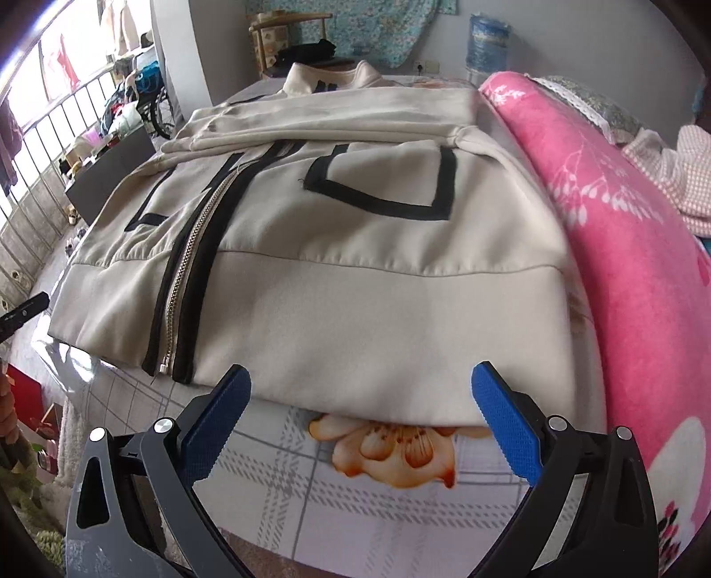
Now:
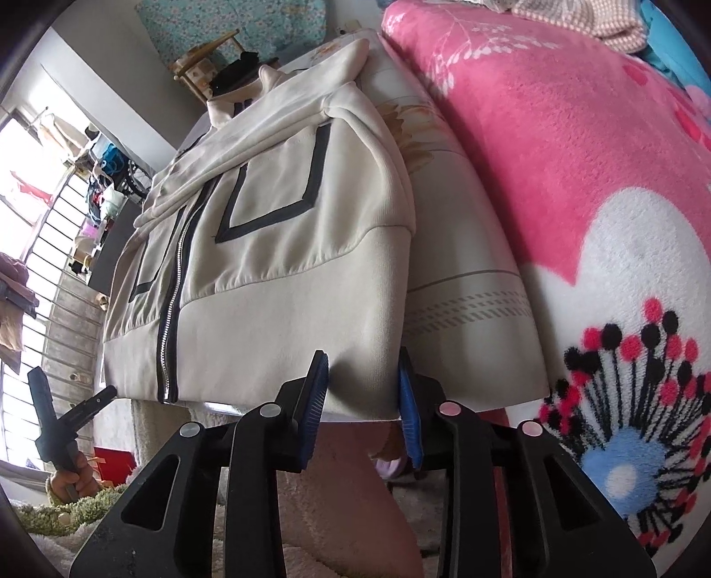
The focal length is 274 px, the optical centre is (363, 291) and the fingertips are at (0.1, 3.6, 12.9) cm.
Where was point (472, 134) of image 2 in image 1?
[599, 292]
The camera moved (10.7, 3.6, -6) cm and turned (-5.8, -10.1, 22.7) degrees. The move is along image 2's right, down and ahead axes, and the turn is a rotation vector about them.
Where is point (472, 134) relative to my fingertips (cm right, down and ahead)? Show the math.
In image 1: (599, 292)
Lens distortion: too large to triangulate
Depth ≈ 18.8 cm
Right of the camera ≈ 9.2 cm
Down from the camera ≈ -13.1 cm
Offset = (right, down, depth) - fingertips = (9.2, -13.1, 18.8) - (0.1, 3.6, 12.9) = (9.1, -16.7, 5.9) cm
Would the fingertips close on that exact spot? no
